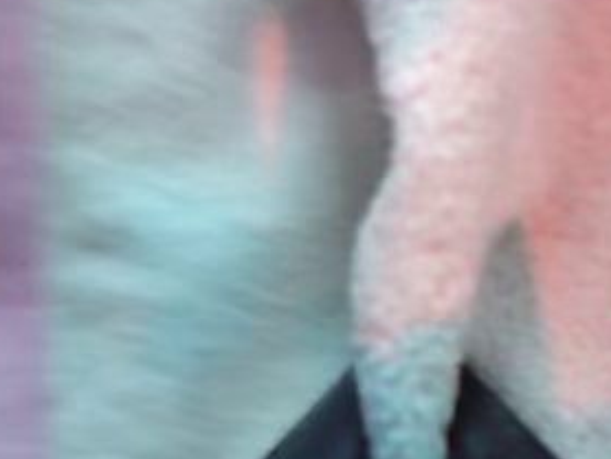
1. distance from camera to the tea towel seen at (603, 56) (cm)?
around 15.4 centimeters
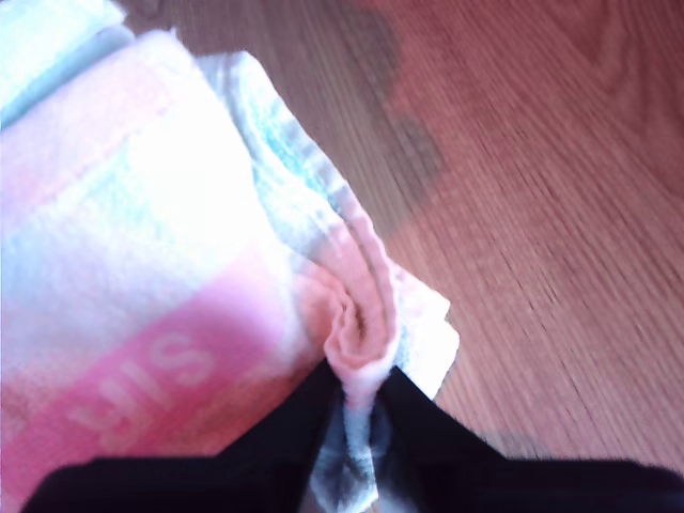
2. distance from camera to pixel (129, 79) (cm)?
around 11.0 centimeters
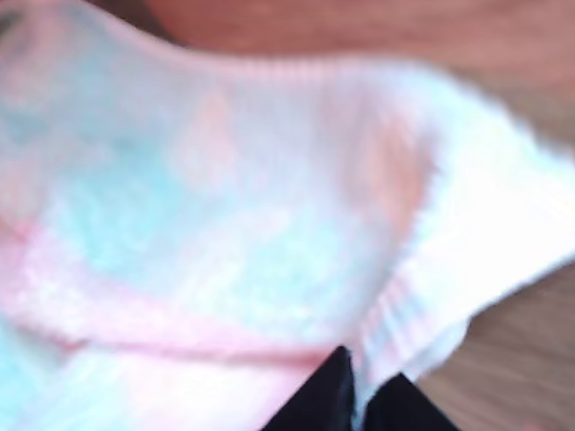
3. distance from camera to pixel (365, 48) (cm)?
around 17.1 centimeters
